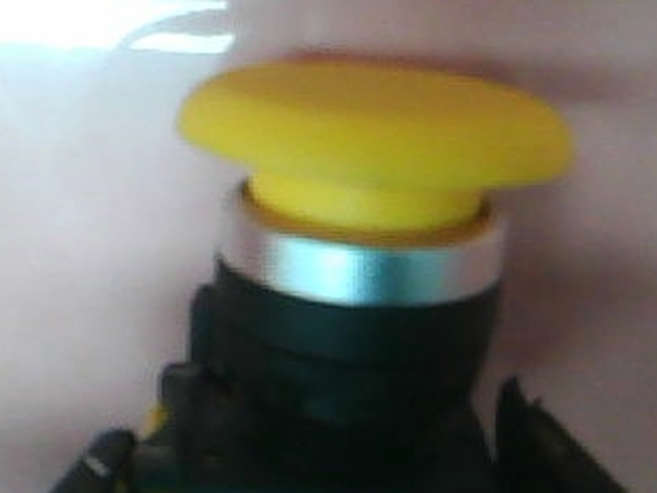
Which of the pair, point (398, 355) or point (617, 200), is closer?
point (398, 355)

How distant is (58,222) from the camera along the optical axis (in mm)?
131

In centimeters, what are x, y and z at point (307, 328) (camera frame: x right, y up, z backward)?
(-0.2, -0.7, -9.3)

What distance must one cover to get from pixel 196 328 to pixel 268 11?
39 mm

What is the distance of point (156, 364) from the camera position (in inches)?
5.40

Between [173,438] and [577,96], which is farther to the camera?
[577,96]

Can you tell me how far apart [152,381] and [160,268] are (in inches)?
0.61

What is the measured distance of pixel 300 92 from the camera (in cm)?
9.8

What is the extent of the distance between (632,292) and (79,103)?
74 millimetres

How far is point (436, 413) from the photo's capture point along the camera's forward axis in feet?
0.322

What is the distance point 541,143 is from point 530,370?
0.052 meters

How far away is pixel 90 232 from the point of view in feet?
0.433

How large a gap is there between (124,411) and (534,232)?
0.192 ft

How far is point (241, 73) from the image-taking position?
105 millimetres

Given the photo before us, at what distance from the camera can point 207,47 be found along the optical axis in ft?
0.414

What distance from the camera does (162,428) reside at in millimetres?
104

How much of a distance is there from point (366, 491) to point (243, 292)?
0.021 meters

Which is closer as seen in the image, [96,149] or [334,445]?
[334,445]

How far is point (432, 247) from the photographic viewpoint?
9.2 centimetres

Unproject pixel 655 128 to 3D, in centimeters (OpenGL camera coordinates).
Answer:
(4.0, 1.5, -13.1)

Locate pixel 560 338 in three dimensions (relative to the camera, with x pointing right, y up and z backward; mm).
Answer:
(30, -12, -138)
